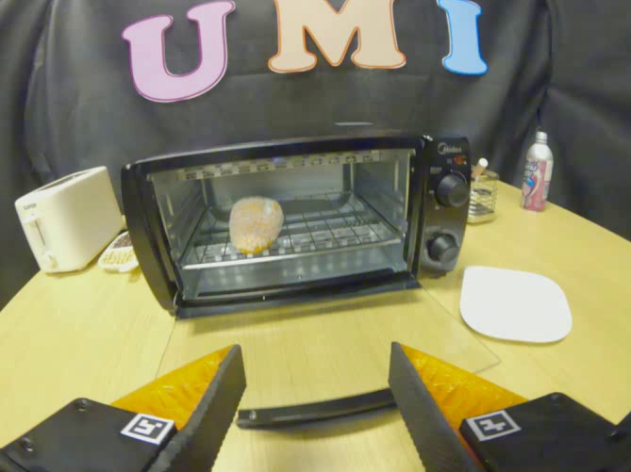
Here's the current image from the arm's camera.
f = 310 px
I need to know which is nearer the camera, the toaster oven door at (326, 346) or the white toaster at (70, 219).
1: the white toaster
2: the toaster oven door
2: the toaster oven door
The bottle at (537, 171) or the empty white plate at (516, 304), which one's closer?
1: the empty white plate
2: the bottle
1: the empty white plate
How wide is the food at (257, 223), so I know how far to open the claw?
1: 0.5 in
2: 1.1 in
3: 0.3 in
4: 2.3 in
4: 2.3 in
What's the z-distance of the food at (257, 223) from the camera?
1: 3.0 in
2: 25.2 in
3: 6.1 in
4: 12.4 in
4: 12.4 in
